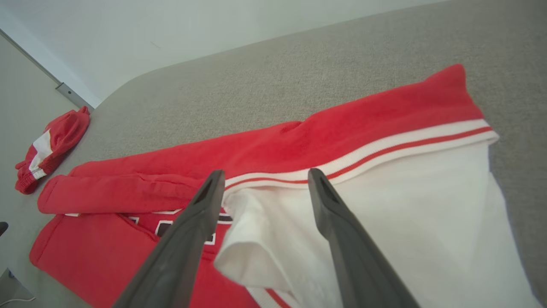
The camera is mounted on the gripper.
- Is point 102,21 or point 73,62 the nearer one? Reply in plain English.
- It looks like point 102,21 is nearer.
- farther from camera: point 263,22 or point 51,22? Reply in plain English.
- I think point 51,22.
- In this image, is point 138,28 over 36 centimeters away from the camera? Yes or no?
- Yes
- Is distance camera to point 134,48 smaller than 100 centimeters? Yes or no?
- Yes
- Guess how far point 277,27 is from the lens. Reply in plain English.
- Depth: 51.5 centimeters.
